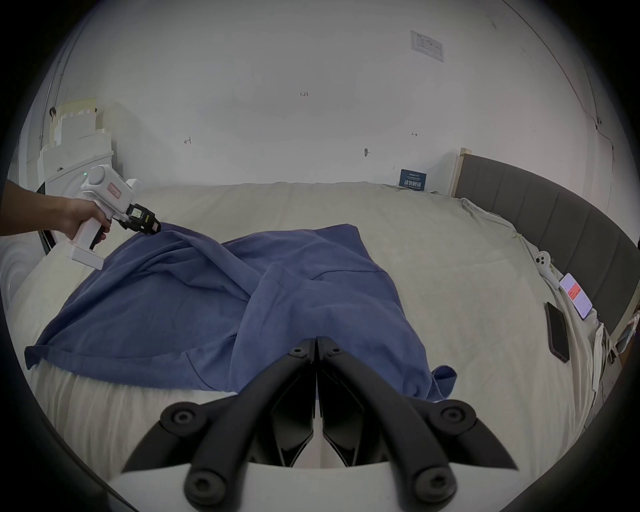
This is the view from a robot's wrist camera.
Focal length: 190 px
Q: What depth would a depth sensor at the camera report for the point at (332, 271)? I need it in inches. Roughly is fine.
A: 10
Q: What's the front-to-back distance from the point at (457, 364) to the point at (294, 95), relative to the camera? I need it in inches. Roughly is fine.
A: 21
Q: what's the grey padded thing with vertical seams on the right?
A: It's an upholstered headboard.
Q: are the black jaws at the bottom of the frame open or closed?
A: The jaws are closed, with the tips meeting.
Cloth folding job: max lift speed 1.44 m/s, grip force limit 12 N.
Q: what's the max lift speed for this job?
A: The max lift speed is 1.44 m/s.
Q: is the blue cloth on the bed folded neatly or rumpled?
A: It's rumpled, lying loosely spread with creases and folds.
